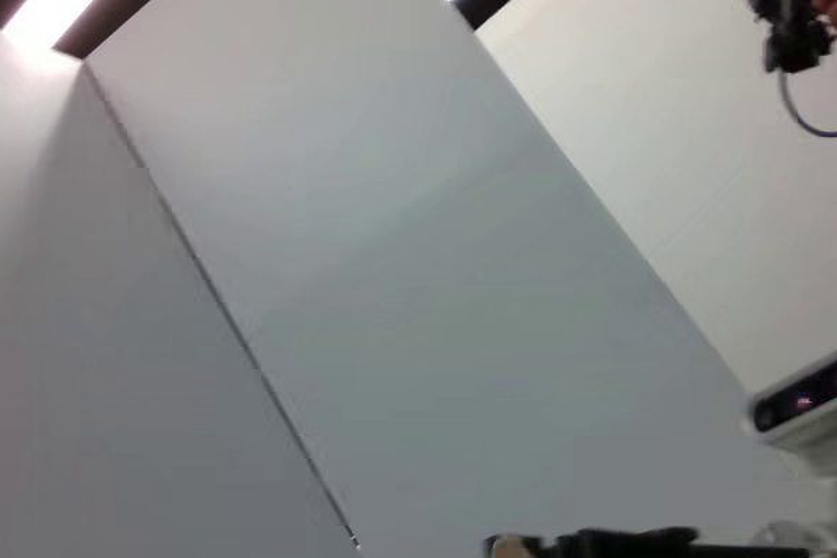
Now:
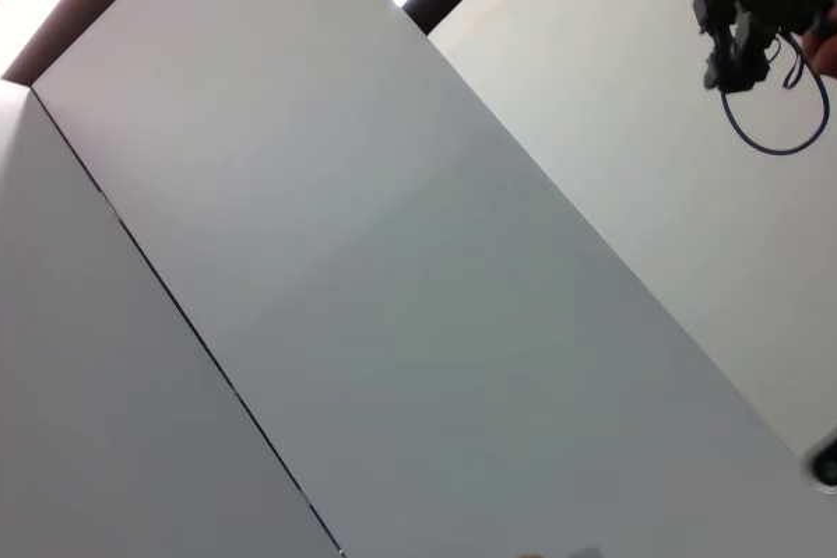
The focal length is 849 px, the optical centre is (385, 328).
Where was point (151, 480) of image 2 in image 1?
[174, 454]
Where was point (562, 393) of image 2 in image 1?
[583, 399]
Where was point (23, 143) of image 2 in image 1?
[72, 116]
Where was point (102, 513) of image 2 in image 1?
[125, 483]
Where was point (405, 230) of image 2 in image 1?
[439, 226]
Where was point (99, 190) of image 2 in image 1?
[143, 167]
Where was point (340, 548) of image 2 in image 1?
[352, 535]
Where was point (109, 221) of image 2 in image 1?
[150, 198]
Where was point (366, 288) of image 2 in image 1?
[396, 281]
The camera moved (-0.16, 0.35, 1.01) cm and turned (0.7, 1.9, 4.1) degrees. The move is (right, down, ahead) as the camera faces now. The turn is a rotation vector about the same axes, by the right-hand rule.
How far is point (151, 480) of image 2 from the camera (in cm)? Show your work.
Match in image 1: (174, 454)
Lens distortion: small
With the camera's turn undone = (174, 454) rotated by (-0.7, -1.9, -4.1) degrees = (153, 482)
Parallax in x = 153 - 151 = 2 px, too small to triangulate
Depth ~ 71.6 cm
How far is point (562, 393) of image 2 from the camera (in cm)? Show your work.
Match in image 1: (583, 399)
Lens distortion: small
With the camera's turn undone = (583, 399) rotated by (-0.7, -1.9, -4.1) degrees = (559, 396)
Parallax in x = 559 - 562 = -3 px, too small to triangulate
Depth ~ 82.4 cm
